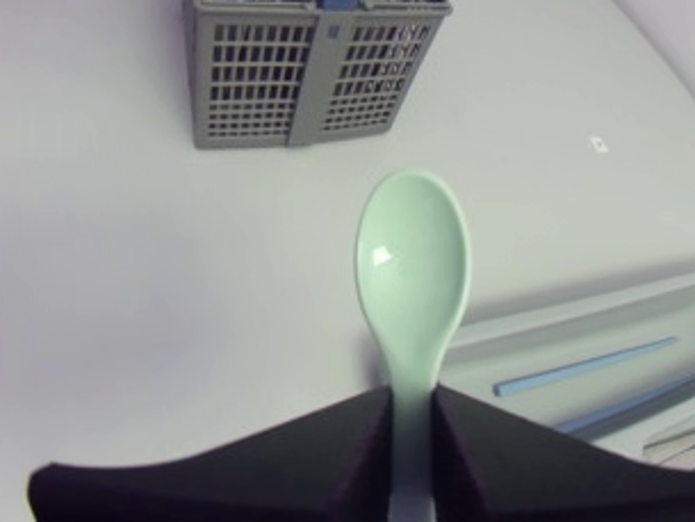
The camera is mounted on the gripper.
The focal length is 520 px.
Operator: Measure the straight-line distance from the pale green spoon near (411, 251) to point (636, 69). Give it in cm.
Robot: Around 60.6 centimeters.
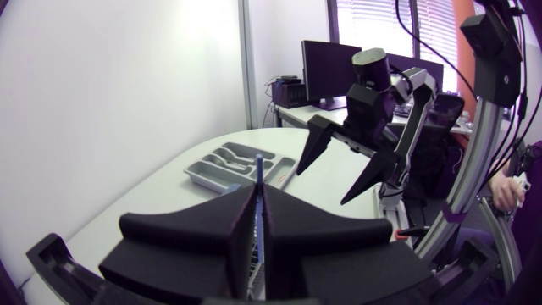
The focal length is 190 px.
Operator: Measure the straight-line distance from the organizer near (222, 170) to point (128, 97). Give it in cm.
Robot: Around 48.4 centimeters.
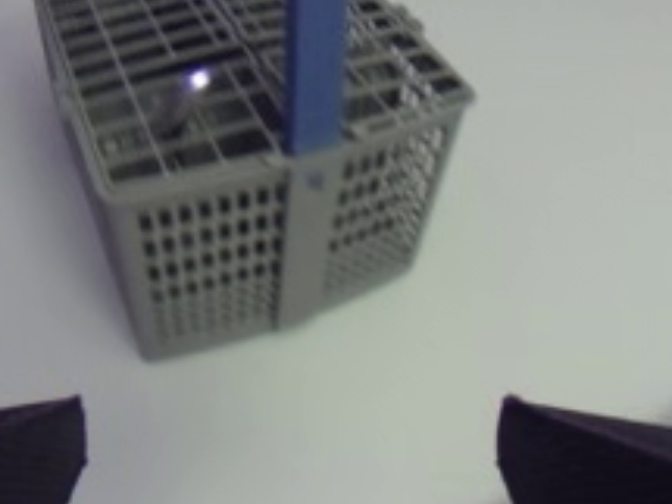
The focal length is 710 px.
Operator: Measure the straight-line distance from the blue handle near (317, 14) to point (542, 48). Give it in cm.
Robot: Around 36.2 centimeters.
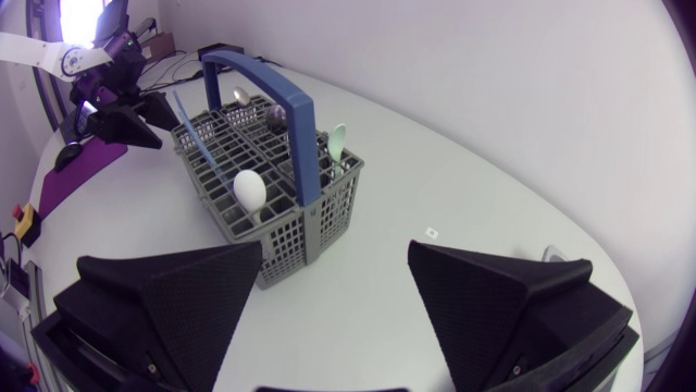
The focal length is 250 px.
Operator: Measure the straight-line distance from point (536, 89) to the white spoon near (249, 190). Give it in cm.
Robot: Around 50.3 centimeters.
